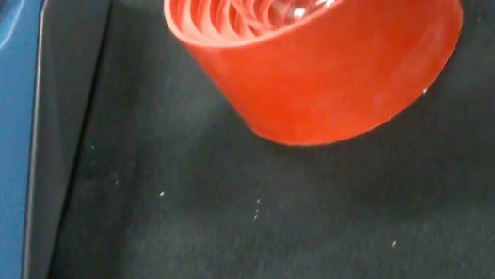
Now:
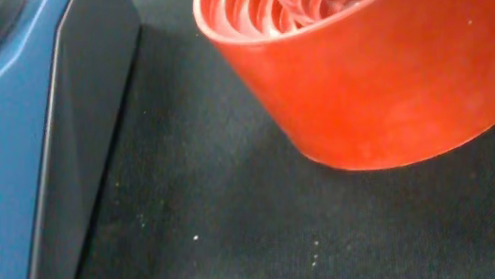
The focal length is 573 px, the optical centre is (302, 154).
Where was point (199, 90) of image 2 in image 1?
[165, 67]
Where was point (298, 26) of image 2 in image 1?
[250, 29]
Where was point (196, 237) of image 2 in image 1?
[162, 194]
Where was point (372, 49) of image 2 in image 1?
[302, 57]
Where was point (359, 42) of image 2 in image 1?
[292, 52]
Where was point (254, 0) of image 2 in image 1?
[214, 1]
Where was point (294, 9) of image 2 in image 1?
[246, 15]
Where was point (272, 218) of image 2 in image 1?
[224, 180]
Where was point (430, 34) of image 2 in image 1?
[345, 48]
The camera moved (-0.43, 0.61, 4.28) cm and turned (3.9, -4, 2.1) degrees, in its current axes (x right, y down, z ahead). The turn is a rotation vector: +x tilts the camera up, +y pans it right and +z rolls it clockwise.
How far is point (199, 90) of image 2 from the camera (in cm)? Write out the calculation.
Match in image 1: (165, 67)
Lens distortion: small
Without the rotation = (165, 67) rotated by (-3.9, 4, -2.1) degrees = (205, 112)
Shift in y = 112 - 90 = 22 px
Pixels from centre = 112 - 154 = -42 px
Depth = (focal length * move down - pixels from centre * move ahead) / shift = (573 * 0.61 - (-42) * 4.28) / 22 = (349.53 - (-179.76)) / 22 = 529.29 / 22 = 24.1 cm
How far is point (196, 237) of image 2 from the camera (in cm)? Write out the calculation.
Match in image 1: (162, 194)
Lens distortion: small
Without the rotation = (162, 194) rotated by (-3.9, 4, -2.1) degrees = (205, 237)
Shift in x = 205 - 196 = 9 px, too small to triangulate
Depth by eye ≈ 17.7 cm
